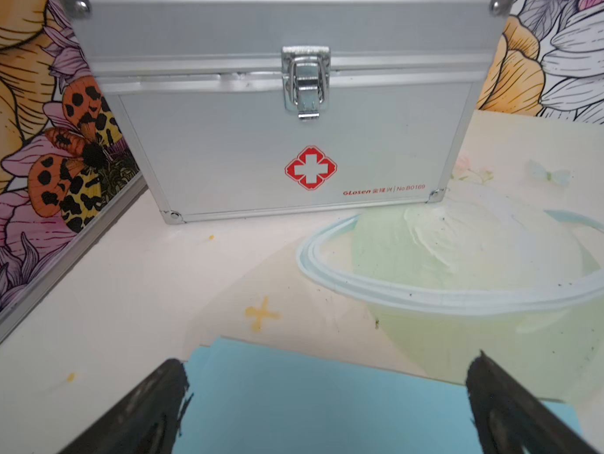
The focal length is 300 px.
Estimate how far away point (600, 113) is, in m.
0.383
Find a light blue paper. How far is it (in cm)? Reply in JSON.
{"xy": [320, 411], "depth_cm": 15.8}
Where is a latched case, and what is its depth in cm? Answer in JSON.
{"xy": [283, 146], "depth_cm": 20.7}
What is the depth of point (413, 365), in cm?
17.6
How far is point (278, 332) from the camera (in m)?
0.187
